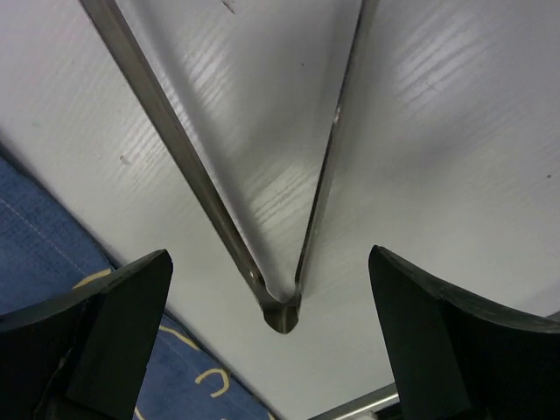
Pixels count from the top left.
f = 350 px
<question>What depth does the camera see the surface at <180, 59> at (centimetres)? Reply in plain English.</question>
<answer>Measured from the camera, the surface at <180, 59> is 14.9 cm away.</answer>
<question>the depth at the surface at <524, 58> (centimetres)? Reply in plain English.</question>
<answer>The surface at <524, 58> appears at a camera distance of 13.8 cm.</answer>
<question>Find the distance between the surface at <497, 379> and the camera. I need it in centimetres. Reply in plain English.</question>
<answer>The surface at <497, 379> has a depth from the camera of 6.2 cm.</answer>
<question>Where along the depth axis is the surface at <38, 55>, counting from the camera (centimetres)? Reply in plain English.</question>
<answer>Measured from the camera, the surface at <38, 55> is 15.4 cm away.</answer>
